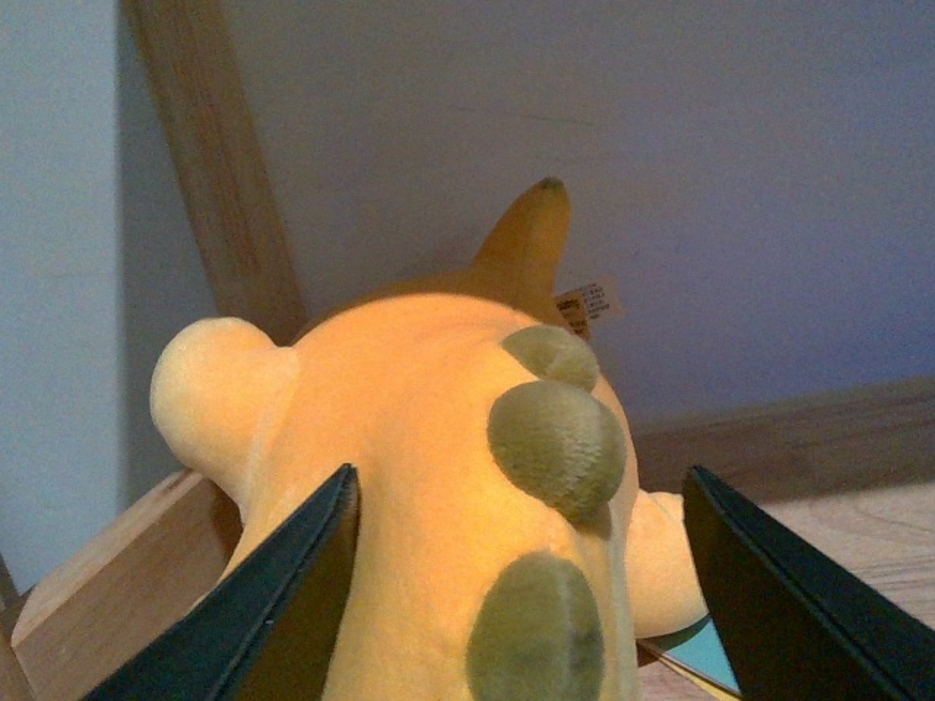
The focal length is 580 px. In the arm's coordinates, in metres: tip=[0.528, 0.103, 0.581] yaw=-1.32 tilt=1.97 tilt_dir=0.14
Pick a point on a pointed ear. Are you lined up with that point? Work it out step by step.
Pointed ear: pixel (529, 235)
Spot straight below the gripper: (512, 487)
Error right in the image ≈ 0.039 m
Error up in the image ≈ 0.208 m
Image right, in the arm's axes = (cos(yaw), sin(yaw)) = (cos(-1.32), sin(-1.32)) = (0.248, -0.969)
Image up, in the arm's axes = (-sin(yaw), cos(yaw)) = (0.969, 0.248)
Move = error right * image right + error up * image up = 0.039 * (0.248, -0.969) + 0.208 * (0.969, 0.248) = (0.211, 0.014) m
Target = tip + move = (0.528, 0.103) + (0.211, 0.014) = (0.739, 0.117) m
Distance to move = sqrt(0.211^2 + 0.014^2) = 0.211 m
Lined up (within 0.02 m)? 0.211 >= 0.02, so no
